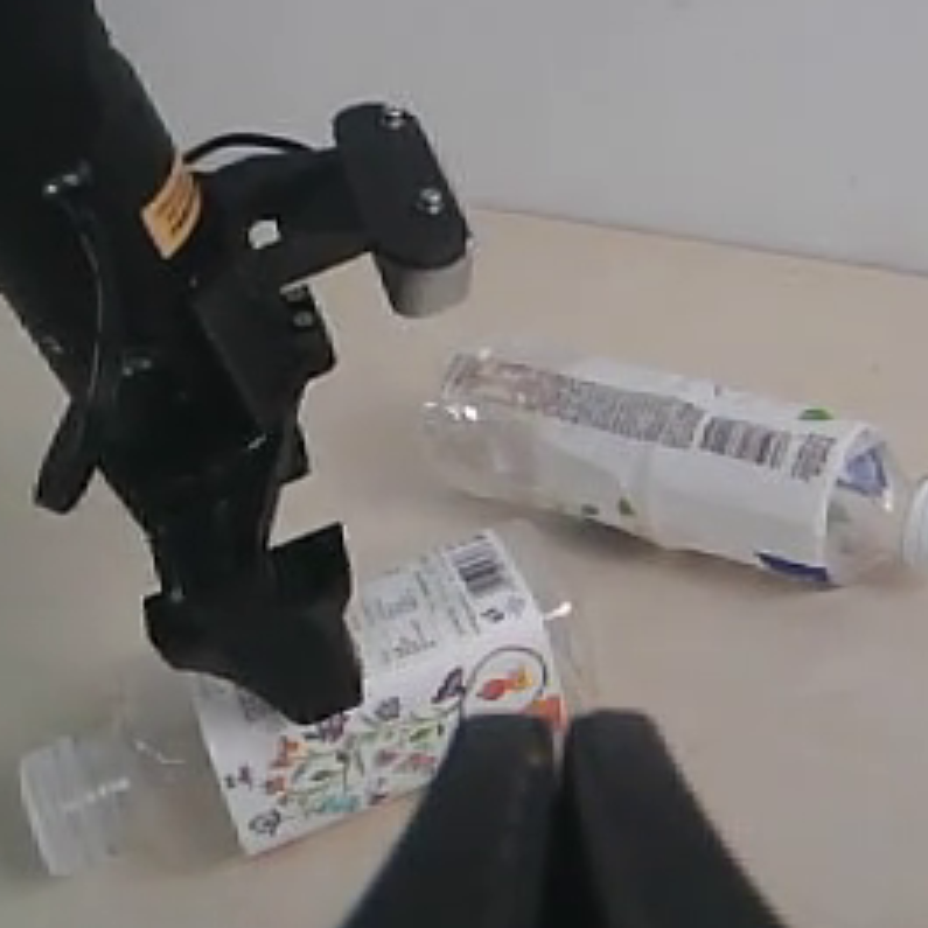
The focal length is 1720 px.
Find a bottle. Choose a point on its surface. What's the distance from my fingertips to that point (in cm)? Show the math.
Where the fingertips would meet: pixel (569, 846), depth ≈ 12.0 cm
Bottle: pixel (688, 464), depth ≈ 61.1 cm
Forward = object depth - fingertip depth = 61.1 - 12.0 = 49.1 cm
Right of the fingertips ≈ 4.9 cm
Down from the fingertips ≈ 0.3 cm
Total distance = √(forward² + right² + down²) = √(49.1² + 4.9² + 0.3²) = 49.3 cm
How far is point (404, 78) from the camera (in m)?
0.883
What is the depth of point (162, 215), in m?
0.423
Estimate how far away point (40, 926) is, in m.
0.548
